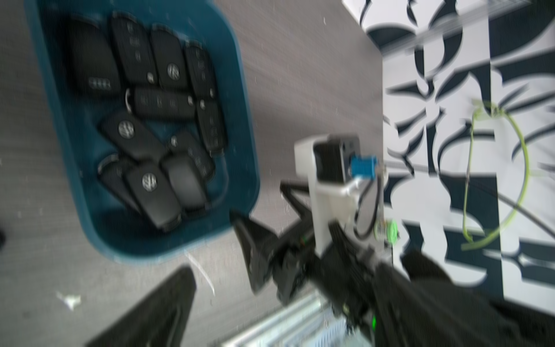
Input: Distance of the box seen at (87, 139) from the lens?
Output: Maybe 181 millimetres.
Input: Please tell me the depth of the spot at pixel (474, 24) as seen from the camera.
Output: Around 616 millimetres.
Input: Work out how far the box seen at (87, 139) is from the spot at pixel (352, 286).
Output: Just about 265 millimetres.
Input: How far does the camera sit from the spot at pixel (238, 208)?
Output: It's roughly 248 millimetres from the lens.
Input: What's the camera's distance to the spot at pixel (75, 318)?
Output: I'd estimate 183 millimetres.
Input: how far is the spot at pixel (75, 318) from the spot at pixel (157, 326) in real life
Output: About 198 millimetres, straight-line.
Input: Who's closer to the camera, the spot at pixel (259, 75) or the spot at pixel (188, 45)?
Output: The spot at pixel (188, 45) is closer to the camera.
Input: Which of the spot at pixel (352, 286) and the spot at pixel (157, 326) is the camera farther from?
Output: The spot at pixel (352, 286) is the farther one.
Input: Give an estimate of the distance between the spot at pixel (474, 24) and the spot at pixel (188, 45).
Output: Estimated: 868 millimetres.
